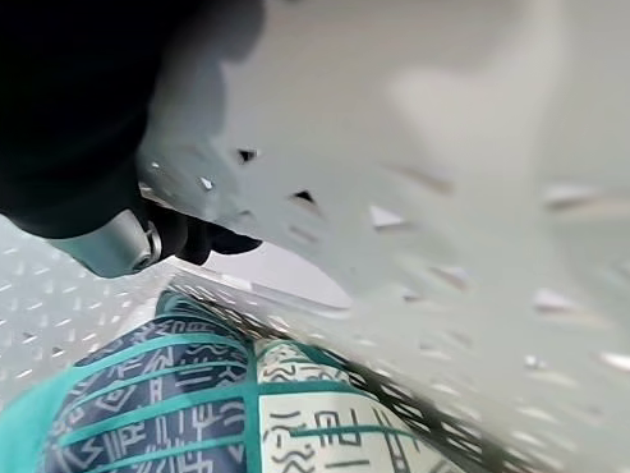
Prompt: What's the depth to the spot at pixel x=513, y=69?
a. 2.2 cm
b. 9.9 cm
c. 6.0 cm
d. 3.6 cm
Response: d. 3.6 cm

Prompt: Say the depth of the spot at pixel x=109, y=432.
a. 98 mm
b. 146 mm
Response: a. 98 mm

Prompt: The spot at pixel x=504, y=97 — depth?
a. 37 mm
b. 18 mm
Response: a. 37 mm

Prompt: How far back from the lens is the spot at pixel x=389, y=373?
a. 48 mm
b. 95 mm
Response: b. 95 mm

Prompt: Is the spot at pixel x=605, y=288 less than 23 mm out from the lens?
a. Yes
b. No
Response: b. No

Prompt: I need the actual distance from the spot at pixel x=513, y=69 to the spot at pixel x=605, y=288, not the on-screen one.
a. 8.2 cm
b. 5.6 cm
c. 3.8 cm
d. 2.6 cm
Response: d. 2.6 cm

